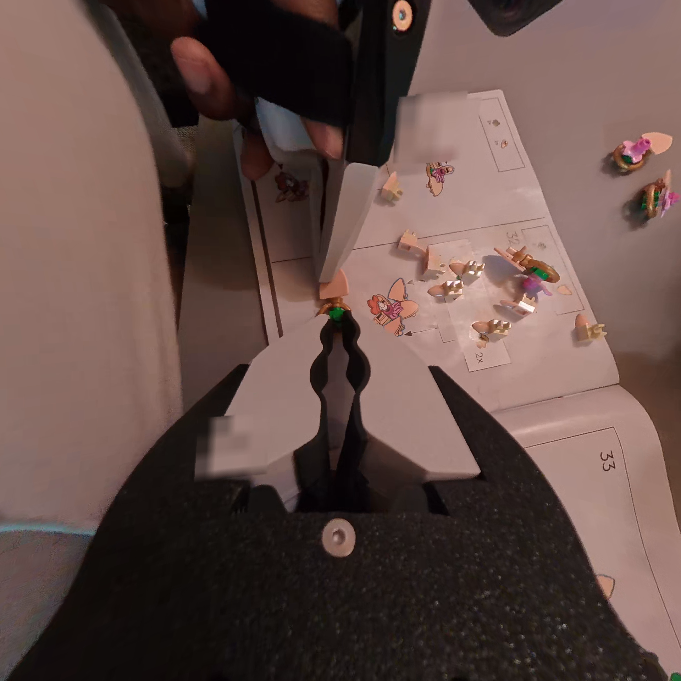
the spot at pixel column 499, row 386 distance to camera:
5.8 inches
distance from camera to the open instruction booklet at column 516, row 206:
6.8 inches
3D dist the open instruction booklet at column 516, row 206 to the spot at pixel column 604, row 232:
2.2 inches
camera depth of the spot at pixel column 443, row 549:
1.9 inches
nearer to lens (the spot at pixel column 672, row 166 / the spot at pixel column 43, row 118):
the spot at pixel column 43, row 118
